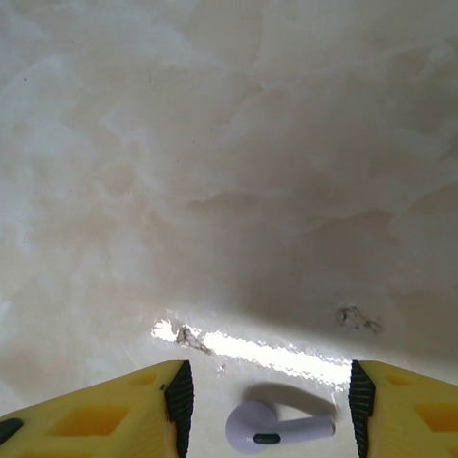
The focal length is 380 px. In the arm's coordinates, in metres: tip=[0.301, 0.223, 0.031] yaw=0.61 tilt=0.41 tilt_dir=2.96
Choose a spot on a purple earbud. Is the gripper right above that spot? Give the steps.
Purple earbud: pixel (260, 430)
Spot straight below the gripper: (292, 342)
Gap right in the picture ≈ -0.007 m
Gap up in the picture ≈ -0.024 m
Picture right, in the arm's axes = (cos(yaw), sin(yaw)) = (cos(0.61), sin(0.61)) = (0.820, 0.573)
Picture up, in the arm's axes = (-sin(yaw), cos(yaw)) = (-0.573, 0.820)
Move = gap right · picture right + gap up · picture up = -0.007 · (0.820, 0.573) + (-0.024) · (-0.573, 0.820) = (0.008, -0.024) m
Goal = tip + move = (0.301, 0.223) + (0.008, -0.024) = (0.309, 0.199) m
Distance to move = √(0.008² + (-0.024)²) = 0.025 m
Lined up (within 0.02 m)? 0.025 ≥ 0.02, so no
